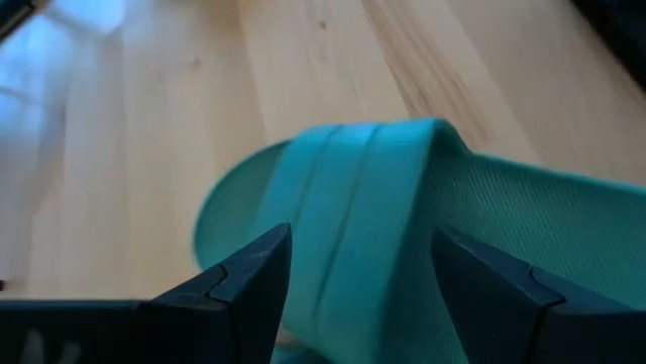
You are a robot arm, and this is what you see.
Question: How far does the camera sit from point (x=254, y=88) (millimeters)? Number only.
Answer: 244

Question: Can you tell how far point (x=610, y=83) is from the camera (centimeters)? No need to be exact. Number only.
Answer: 15

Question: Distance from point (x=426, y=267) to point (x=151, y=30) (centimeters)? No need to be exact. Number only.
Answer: 34

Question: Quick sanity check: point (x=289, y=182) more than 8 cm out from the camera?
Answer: yes

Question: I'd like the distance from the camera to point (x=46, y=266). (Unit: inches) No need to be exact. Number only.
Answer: 12

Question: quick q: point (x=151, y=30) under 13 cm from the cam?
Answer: no

